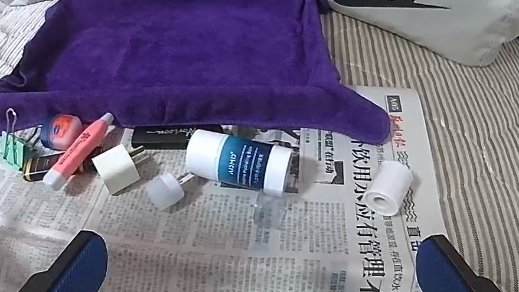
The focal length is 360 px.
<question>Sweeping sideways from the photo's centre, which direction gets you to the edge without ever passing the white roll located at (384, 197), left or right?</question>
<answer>left</answer>
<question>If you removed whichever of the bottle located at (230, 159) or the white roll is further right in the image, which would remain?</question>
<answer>the bottle</answer>
